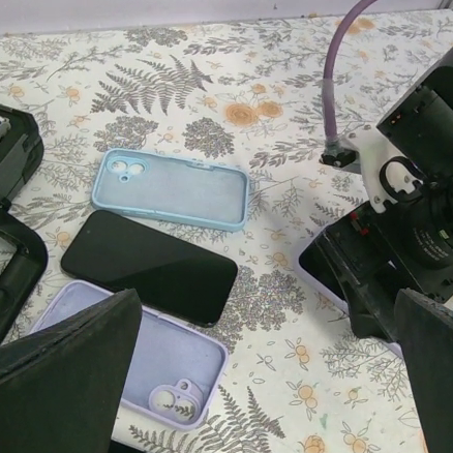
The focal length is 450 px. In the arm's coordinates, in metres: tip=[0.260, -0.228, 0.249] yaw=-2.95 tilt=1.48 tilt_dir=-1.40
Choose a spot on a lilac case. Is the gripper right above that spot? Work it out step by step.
Lilac case: at (171, 388)
Spot straight below the gripper: (195, 438)
Gap right in the picture: about -0.023 m
Gap up in the picture: about 0.035 m
Picture right, in the arm's axes = (cos(yaw), sin(yaw)) = (cos(-2.95), sin(-2.95)) = (-0.982, -0.190)
Picture up, in the arm's axes = (-sin(yaw), cos(yaw)) = (0.190, -0.982)
Move = gap right * picture right + gap up * picture up = -0.023 * (-0.982, -0.190) + 0.035 * (0.190, -0.982) = (0.029, -0.030) m
Goal = tip + move = (0.260, -0.228) + (0.029, -0.030) = (0.289, -0.258) m
Distance to move = sqrt(0.029^2 + (-0.030)^2) = 0.042 m
Lined up (within 0.02 m)? 0.042 >= 0.02, so no
